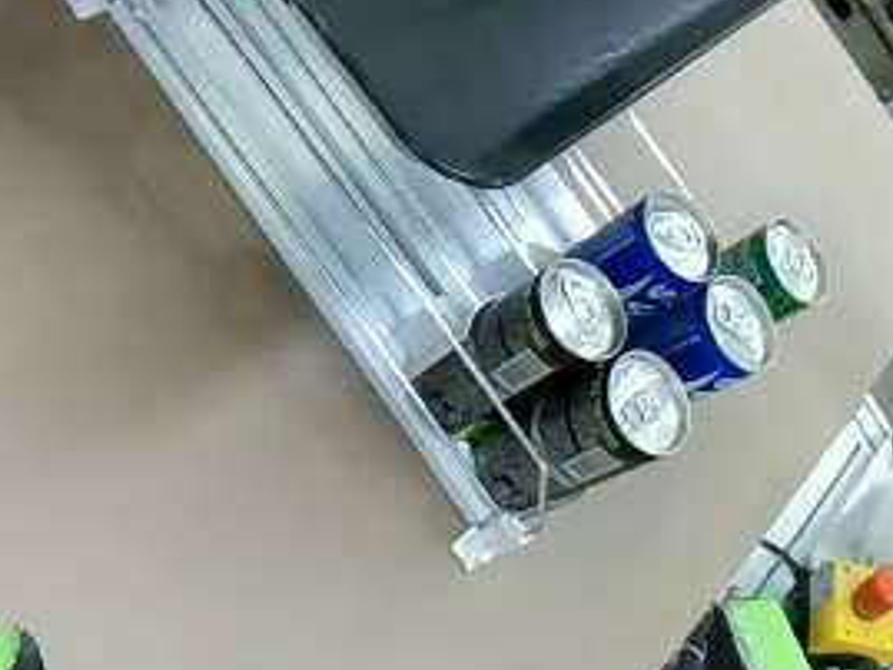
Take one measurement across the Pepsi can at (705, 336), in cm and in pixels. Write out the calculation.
Physical size ~ 4.7 cm
Edge pixels: (686, 303), (733, 383)
Apparent size = sqrt((733 - 686)**2 + (383 - 303)**2) = 93 px
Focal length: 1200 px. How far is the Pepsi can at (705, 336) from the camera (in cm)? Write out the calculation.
Distance from the camera = focal length * physical size / apparent size = 1200 * 4.7 / 93 = 60.6 cm
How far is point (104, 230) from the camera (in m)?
0.595
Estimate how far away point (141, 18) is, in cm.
64.9
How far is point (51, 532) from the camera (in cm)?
52.3
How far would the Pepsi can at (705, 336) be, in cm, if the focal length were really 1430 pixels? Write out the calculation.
Distance from the camera = focal length * physical size / apparent size = 1430 * 4.7 / 93 = 72.3 cm
